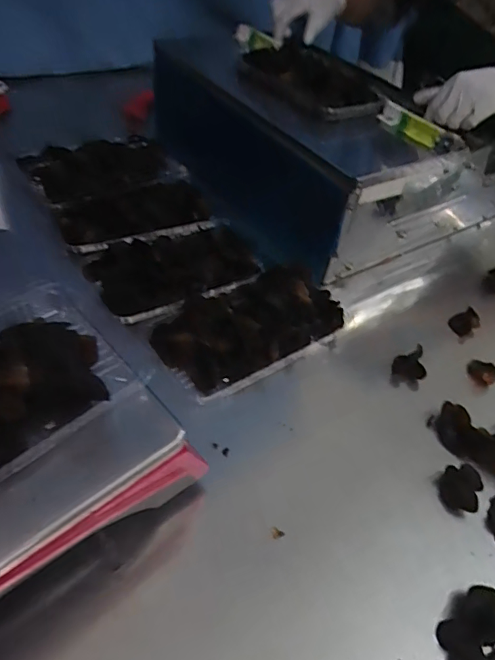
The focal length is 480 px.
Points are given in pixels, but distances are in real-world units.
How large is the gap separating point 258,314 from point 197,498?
212 mm

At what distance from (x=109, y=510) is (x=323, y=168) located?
442mm

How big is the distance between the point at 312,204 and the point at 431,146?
0.183m

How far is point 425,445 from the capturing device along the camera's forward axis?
1.592ft

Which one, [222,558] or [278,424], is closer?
[222,558]

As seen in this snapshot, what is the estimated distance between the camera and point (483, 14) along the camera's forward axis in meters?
0.785

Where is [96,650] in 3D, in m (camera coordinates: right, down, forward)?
(-0.105, 0.224, 0.332)

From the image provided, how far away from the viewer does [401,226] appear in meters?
0.660

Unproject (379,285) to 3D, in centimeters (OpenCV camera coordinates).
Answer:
(18.5, -6.2, 66.3)

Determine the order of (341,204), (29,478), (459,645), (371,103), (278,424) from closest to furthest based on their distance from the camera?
(29,478) → (459,645) → (278,424) → (341,204) → (371,103)

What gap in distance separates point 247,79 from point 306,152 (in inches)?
9.29

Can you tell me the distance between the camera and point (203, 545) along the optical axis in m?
0.391

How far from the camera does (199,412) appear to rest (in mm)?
473

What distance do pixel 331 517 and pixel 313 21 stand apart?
78.6 centimetres

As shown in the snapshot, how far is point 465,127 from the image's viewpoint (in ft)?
2.064

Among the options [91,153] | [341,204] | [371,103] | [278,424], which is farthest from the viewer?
[91,153]

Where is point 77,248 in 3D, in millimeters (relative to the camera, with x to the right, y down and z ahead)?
(-225, -108, 627)

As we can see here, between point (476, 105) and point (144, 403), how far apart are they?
0.587 metres

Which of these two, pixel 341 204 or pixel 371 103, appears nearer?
pixel 341 204

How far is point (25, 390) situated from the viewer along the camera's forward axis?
298 mm

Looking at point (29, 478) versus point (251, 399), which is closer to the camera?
point (29, 478)

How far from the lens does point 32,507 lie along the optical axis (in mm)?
293

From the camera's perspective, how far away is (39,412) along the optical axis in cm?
30.0
